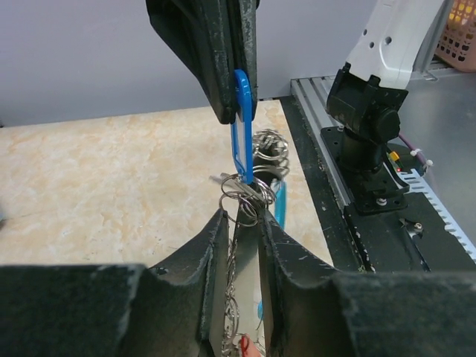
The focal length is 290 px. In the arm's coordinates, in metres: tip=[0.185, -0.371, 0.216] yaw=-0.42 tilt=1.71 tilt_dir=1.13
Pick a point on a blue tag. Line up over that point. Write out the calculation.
Blue tag: at (241, 130)
Spot straight below the gripper: (243, 216)
Error right in the picture ≈ 0.006 m
Error up in the picture ≈ -0.003 m
Picture right, in the arm's axes = (cos(yaw), sin(yaw)) = (cos(-0.42), sin(-0.42)) = (0.913, -0.408)
Picture up, in the arm's axes = (-sin(yaw), cos(yaw)) = (0.408, 0.913)
Move = error right · picture right + error up · picture up = 0.006 · (0.913, -0.408) + (-0.003) · (0.408, 0.913) = (0.004, -0.005) m
Target = tip + move = (0.185, -0.371) + (0.004, -0.005) = (0.189, -0.376) m
Length of the move = √(0.004² + (-0.005)²) = 0.006 m
Lined up before the move (within 0.02 m)? 0.006 < 0.02, so yes
